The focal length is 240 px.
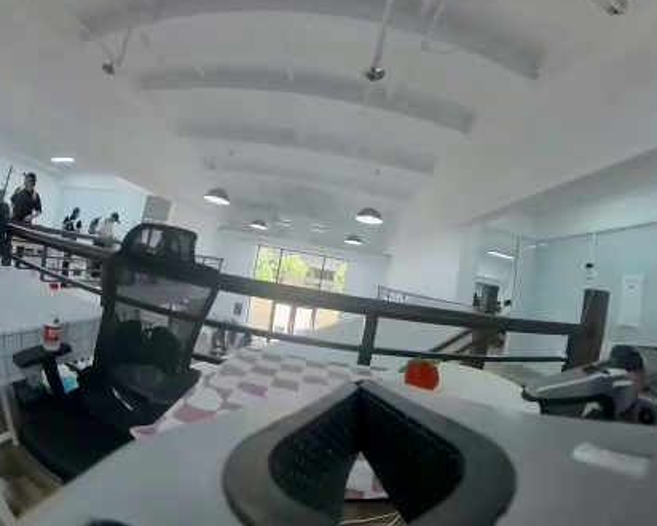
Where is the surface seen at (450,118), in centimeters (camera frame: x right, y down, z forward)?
(187.7, -230.7, 320.4)

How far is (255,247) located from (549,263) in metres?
7.031

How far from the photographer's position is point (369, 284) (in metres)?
6.375

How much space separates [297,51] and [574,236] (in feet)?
16.634

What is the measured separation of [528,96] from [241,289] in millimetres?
3540

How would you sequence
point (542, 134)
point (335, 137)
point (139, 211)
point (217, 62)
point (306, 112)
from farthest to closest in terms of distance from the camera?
point (139, 211) > point (335, 137) > point (306, 112) > point (217, 62) > point (542, 134)

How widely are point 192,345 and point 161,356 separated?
0.140m

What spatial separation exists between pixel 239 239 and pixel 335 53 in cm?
546.0

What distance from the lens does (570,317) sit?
8.863 ft

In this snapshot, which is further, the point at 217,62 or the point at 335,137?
the point at 335,137

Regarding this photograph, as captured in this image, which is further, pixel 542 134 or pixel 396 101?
pixel 396 101

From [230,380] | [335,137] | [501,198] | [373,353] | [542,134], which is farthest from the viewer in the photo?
[335,137]

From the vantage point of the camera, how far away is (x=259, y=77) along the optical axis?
323.4 cm

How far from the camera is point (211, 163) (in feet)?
17.962

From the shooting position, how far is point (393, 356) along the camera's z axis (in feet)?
3.653

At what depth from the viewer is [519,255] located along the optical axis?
375.0 centimetres

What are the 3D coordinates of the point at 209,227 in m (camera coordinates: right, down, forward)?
(-3.442, -1.042, 6.667)

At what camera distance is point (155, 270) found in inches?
36.58

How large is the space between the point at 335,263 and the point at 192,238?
5660 mm

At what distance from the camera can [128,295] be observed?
0.876 m

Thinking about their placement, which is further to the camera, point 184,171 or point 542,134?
point 184,171

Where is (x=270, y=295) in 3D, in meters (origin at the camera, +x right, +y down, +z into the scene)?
(-0.267, 0.149, 1.090)

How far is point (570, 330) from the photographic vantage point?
3.719 feet
